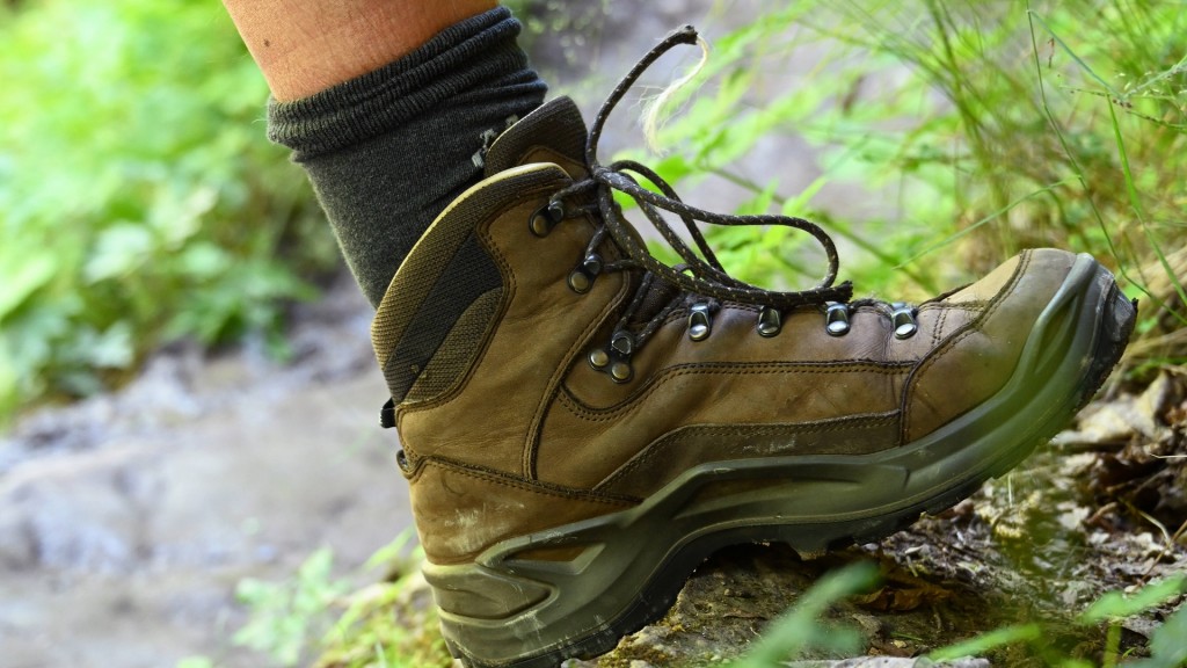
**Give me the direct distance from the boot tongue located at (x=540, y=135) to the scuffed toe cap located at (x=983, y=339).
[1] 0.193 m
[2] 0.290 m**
[1]

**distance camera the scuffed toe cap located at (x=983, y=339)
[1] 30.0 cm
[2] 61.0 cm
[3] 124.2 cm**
[2]

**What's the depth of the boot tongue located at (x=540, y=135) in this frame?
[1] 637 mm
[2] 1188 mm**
[1]

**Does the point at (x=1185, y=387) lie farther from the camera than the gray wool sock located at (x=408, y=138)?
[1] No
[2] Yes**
[2]

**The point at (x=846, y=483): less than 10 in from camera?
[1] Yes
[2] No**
[2]

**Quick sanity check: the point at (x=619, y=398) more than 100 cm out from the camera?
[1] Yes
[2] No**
[2]

